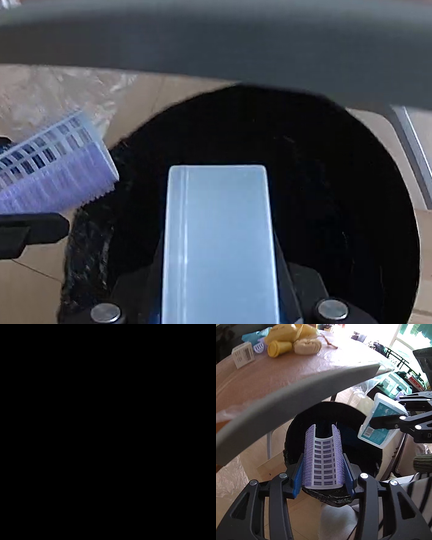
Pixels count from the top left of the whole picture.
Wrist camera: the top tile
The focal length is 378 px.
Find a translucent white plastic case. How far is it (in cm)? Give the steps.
Position in the image: (217, 265)
Edges: (162, 273), (276, 273)
Apparent size = 276 - 162 = 114 px
Physical size ≈ 2.7 cm
Depth = focal length · physical size / apparent size = 378 · 2.7 / 114 = 9.0 cm
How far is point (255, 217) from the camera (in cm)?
9.5
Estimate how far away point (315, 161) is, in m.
0.240
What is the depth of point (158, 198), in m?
0.282
